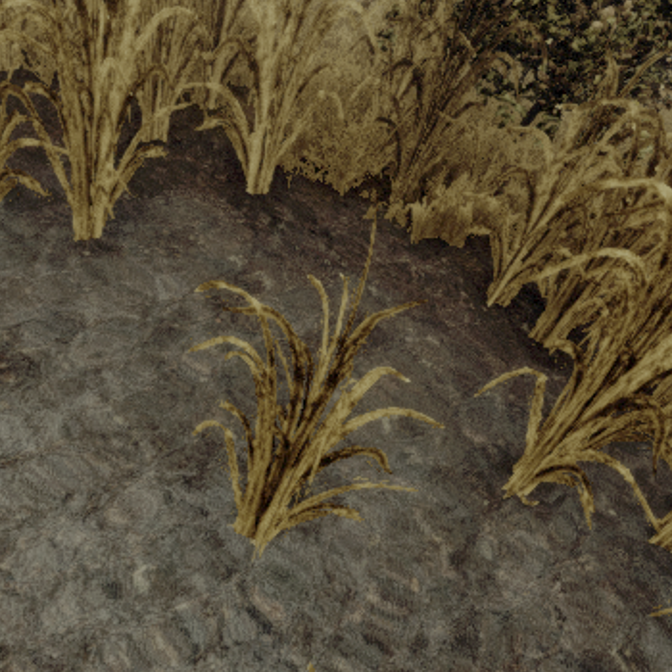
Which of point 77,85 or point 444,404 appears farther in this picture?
point 444,404

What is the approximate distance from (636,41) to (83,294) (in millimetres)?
3274

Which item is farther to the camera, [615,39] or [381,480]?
[615,39]

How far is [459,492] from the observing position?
109 inches

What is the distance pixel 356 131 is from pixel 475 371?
5.47 feet

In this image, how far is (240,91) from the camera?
4784mm

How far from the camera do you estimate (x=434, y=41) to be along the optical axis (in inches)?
142

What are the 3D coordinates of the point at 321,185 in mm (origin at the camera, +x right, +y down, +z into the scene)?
(-102, -1046, 4129)

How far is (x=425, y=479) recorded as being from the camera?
2.76 m

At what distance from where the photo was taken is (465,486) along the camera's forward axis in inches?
110

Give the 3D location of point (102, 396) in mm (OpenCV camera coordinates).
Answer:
(-981, 242, 2586)

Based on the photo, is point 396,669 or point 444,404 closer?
point 396,669

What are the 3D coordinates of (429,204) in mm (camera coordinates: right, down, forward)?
(620, -896, 4069)

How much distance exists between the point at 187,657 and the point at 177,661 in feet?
0.10

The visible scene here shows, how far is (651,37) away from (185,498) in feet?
11.2

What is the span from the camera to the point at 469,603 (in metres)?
2.43

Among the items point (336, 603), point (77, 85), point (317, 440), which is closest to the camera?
point (317, 440)

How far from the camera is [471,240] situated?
417 cm

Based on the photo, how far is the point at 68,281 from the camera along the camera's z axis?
2940 millimetres

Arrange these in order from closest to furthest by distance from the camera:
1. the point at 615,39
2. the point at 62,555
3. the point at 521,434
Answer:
the point at 62,555 → the point at 521,434 → the point at 615,39

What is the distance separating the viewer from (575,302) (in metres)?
3.37

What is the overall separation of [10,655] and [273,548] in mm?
885

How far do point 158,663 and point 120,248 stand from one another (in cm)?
199
